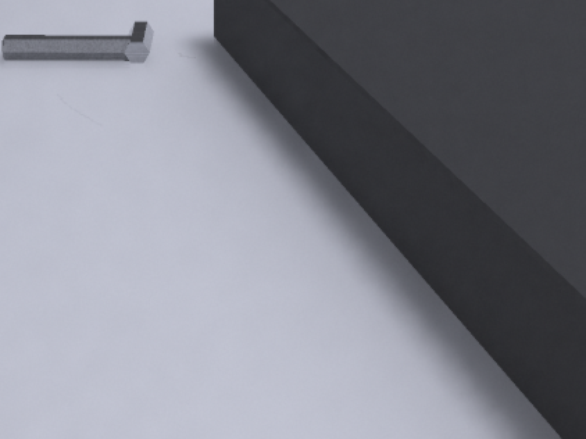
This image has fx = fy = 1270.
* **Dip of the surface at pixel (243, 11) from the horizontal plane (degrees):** 90
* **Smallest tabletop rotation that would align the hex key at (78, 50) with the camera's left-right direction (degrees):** 2
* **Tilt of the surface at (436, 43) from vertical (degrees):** 90
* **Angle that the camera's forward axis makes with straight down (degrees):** 62
